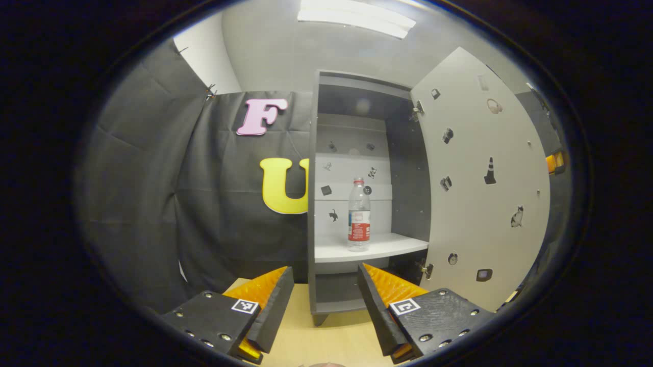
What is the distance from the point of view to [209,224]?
63.9cm

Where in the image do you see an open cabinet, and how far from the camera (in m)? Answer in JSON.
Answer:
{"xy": [352, 92], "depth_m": 0.479}

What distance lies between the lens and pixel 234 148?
2.445 feet

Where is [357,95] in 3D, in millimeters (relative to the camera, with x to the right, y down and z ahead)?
(119, -378, 498)

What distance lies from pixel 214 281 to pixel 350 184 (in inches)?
38.31

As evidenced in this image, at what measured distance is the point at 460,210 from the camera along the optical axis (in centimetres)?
29.4

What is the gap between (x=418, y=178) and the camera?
1.615 ft

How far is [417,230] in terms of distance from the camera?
473 millimetres

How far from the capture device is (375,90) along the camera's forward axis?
45.5 centimetres

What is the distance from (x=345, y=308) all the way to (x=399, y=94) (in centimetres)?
81.7

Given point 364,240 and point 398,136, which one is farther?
point 398,136

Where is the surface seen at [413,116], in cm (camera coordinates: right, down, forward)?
(33.0, -29.6, 48.9)

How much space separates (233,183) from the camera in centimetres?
70.3

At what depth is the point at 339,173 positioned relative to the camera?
26.63 inches

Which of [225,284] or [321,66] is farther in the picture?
[321,66]

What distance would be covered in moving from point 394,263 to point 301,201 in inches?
20.35

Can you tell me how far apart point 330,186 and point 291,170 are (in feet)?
0.763

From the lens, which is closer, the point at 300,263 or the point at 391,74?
the point at 300,263
